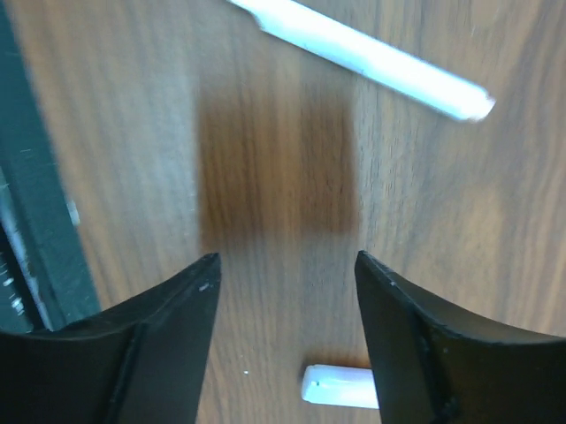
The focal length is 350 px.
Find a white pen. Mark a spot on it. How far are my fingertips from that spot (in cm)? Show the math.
Where the fingertips would meet: at (286, 259), depth: about 14.9 cm
White pen: at (289, 21), depth: about 12.4 cm
Ahead = object depth - fingertip depth = 12.4 - 14.9 = -2.5 cm
Right of the fingertips: about 0.1 cm
Down from the fingertips: about -8.9 cm
Straight-line distance = sqrt(ahead^2 + right^2 + down^2) = sqrt((-2.5)^2 + 0.1^2 + (-8.9)^2) = 9.2 cm
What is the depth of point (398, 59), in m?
0.13
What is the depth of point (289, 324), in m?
0.18
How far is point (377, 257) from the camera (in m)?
0.17
